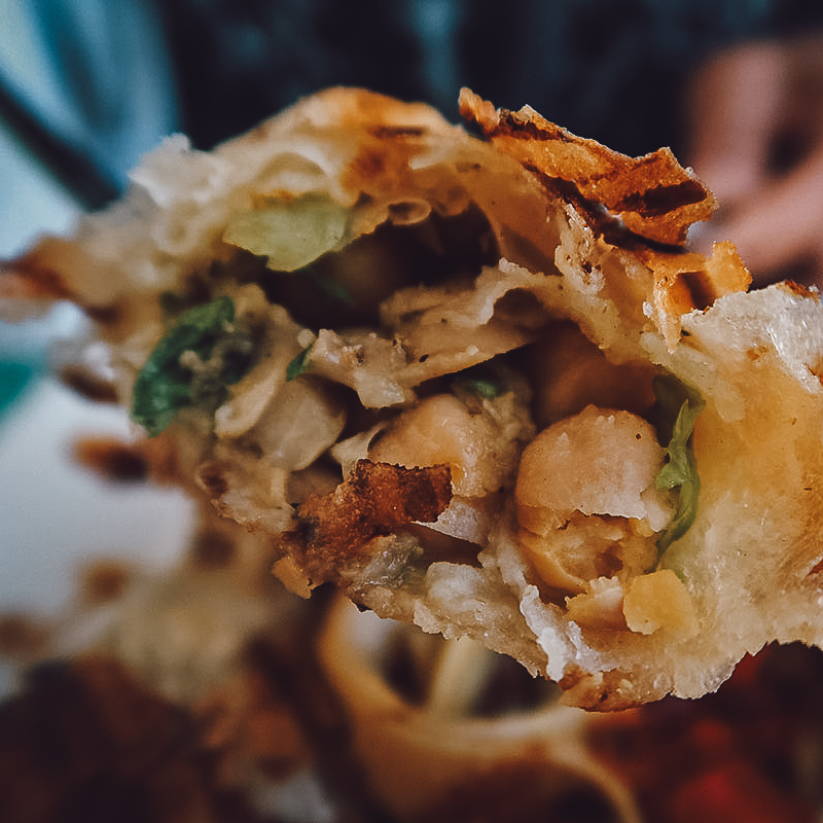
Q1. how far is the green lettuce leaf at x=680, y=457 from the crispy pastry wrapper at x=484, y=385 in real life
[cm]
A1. 1.7 centimetres

